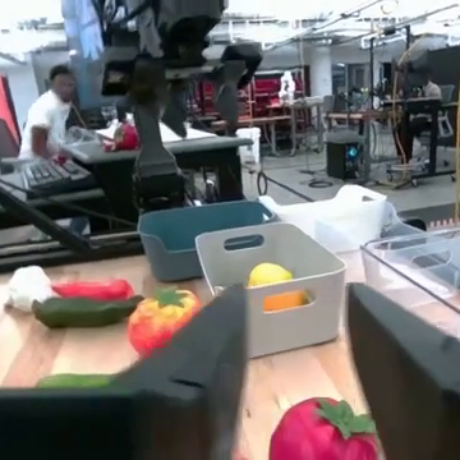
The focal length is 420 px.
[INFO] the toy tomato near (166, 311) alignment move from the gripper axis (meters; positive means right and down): (-0.099, 0.160)
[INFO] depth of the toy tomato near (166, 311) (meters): 0.406
